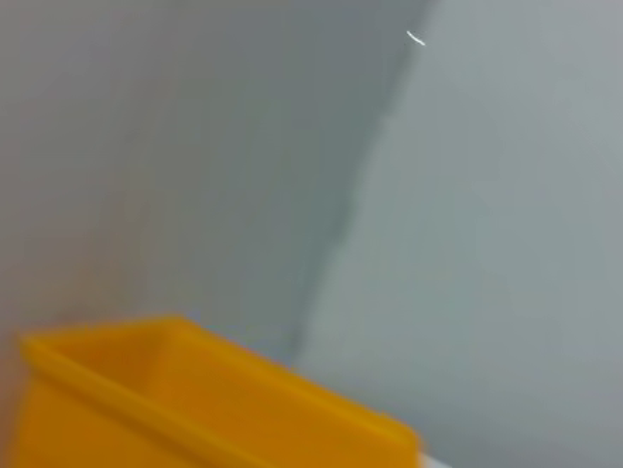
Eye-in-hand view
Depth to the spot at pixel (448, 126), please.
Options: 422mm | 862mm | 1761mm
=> 862mm
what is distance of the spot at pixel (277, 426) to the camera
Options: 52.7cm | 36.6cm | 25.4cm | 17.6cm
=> 52.7cm
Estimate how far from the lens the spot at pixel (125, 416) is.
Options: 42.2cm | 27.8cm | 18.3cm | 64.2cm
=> 42.2cm
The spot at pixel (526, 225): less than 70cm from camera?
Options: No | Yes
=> No
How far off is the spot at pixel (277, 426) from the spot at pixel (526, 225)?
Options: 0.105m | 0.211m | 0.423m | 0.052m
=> 0.423m
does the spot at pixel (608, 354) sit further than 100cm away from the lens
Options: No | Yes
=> No
